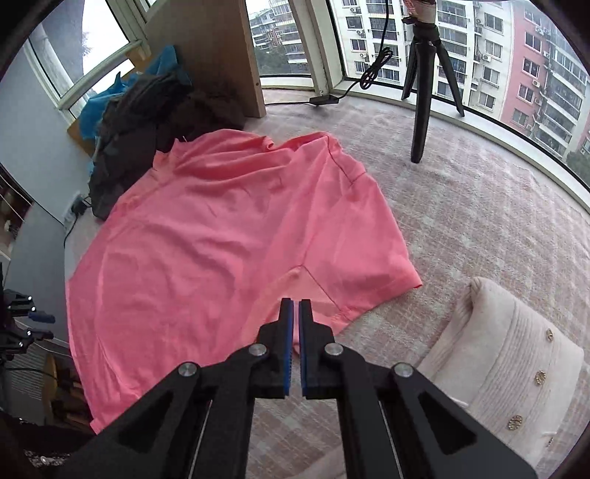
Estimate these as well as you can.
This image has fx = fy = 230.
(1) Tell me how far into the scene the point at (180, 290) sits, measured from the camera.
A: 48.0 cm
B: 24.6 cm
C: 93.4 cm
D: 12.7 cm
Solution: B
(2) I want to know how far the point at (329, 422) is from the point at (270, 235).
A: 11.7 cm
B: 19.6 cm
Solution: B
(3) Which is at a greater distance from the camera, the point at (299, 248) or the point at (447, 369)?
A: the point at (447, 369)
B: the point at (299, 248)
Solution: B
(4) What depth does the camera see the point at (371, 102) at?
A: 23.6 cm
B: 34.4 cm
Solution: B
